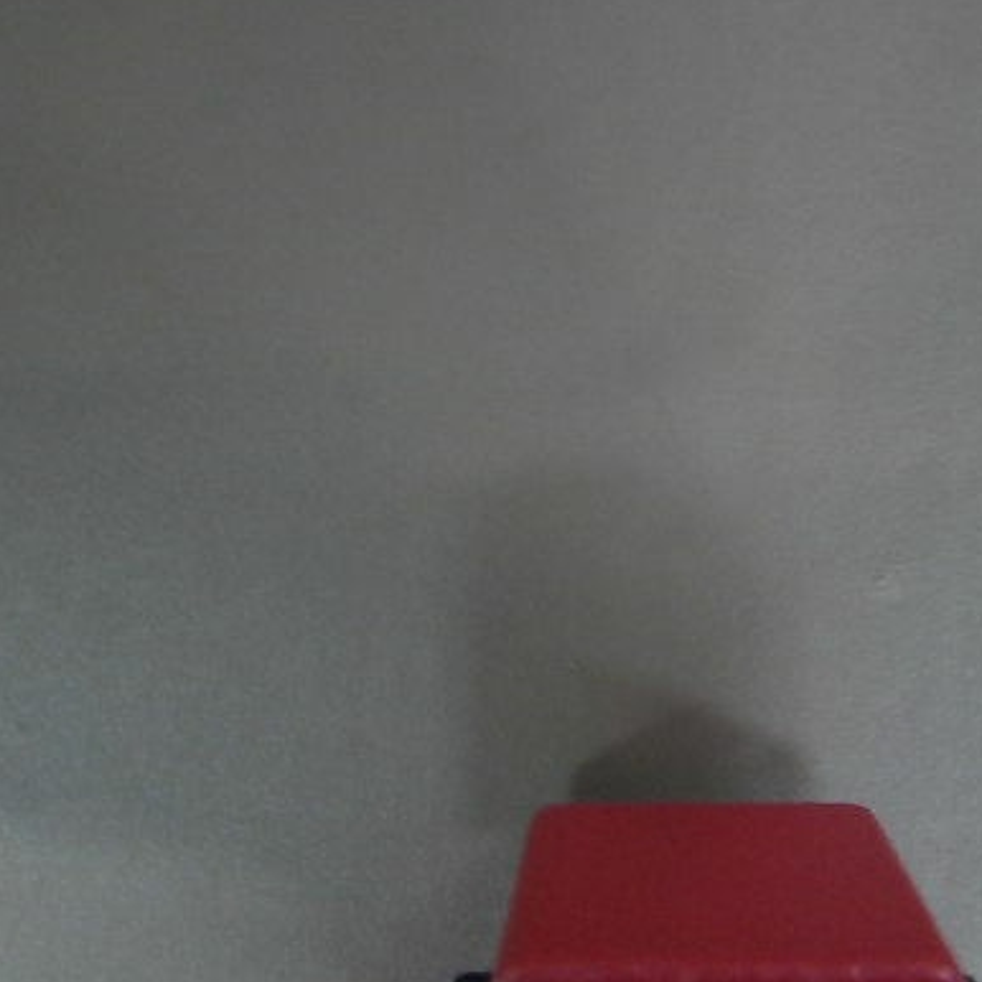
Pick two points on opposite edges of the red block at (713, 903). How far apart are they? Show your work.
Actual span ≈ 4.4 cm
Opposite edges: (515, 903), (922, 903)
Span in pixels = 922 - 515 = 407 px
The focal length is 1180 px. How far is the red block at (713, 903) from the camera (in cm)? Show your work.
Distance = focal length × actual span / span in pixels = 1180 × 4.4 / 407 = 12.8 cm
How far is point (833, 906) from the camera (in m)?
0.128
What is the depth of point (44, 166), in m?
0.171
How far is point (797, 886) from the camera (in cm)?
13.3
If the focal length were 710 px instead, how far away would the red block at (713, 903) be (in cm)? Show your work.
Distance = focal length × actual span / span in pixels = 710 × 4.4 / 407 = 7.7 cm
